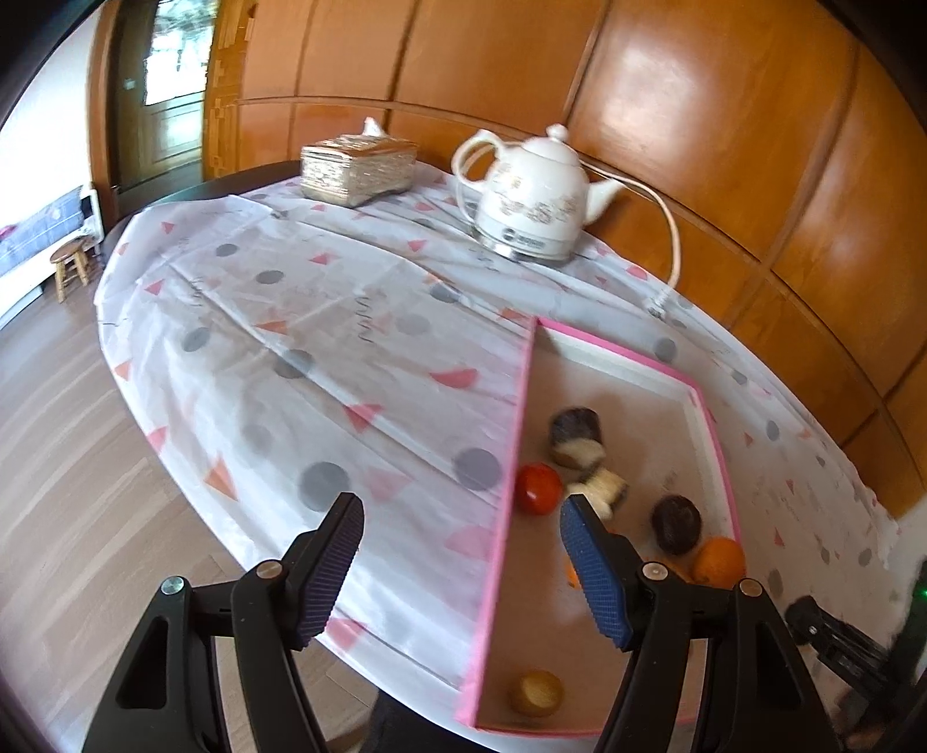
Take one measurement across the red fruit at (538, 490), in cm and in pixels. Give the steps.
Physical span ≈ 3.0 cm
Endpoints: (536, 516), (542, 463)
Span in pixels = √((542 - 536)² + (516 - 463)²) = 53 px
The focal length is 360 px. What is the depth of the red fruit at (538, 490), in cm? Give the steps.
Depth = focal length × physical span / span in pixels = 360 × 3.0 / 53 = 20.4 cm
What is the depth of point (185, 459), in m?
0.19
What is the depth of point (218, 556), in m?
0.58
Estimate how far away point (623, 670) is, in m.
0.14
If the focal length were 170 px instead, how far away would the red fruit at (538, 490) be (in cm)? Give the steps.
Depth = focal length × physical span / span in pixels = 170 × 3.0 / 53 = 9.6 cm
